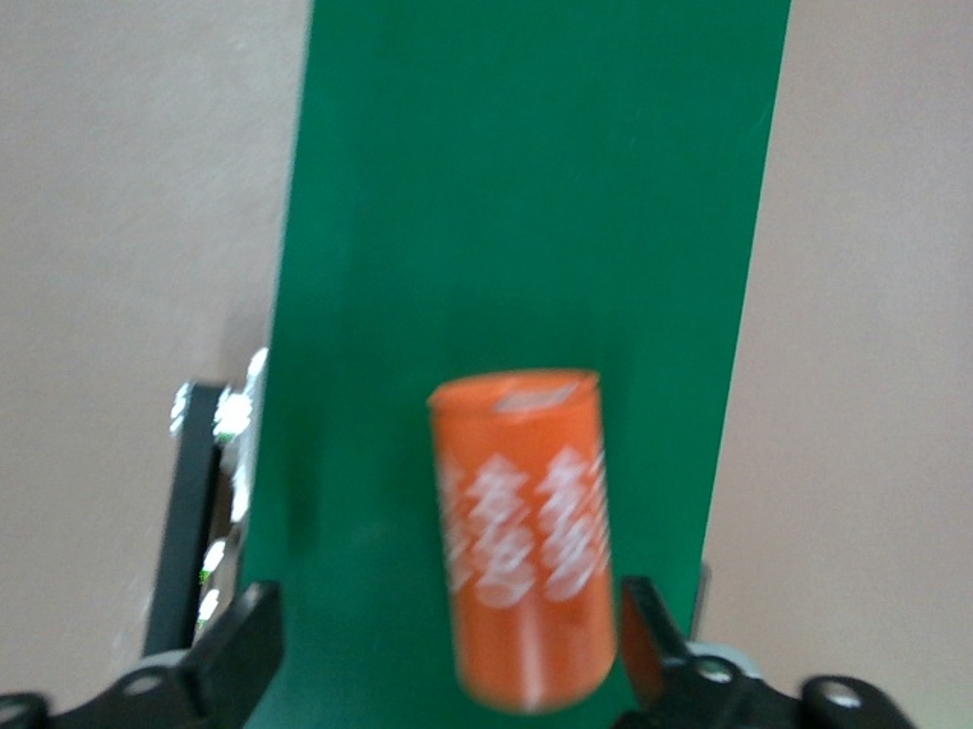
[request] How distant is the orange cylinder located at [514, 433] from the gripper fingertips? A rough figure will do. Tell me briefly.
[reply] My estimate: 56 millimeters.
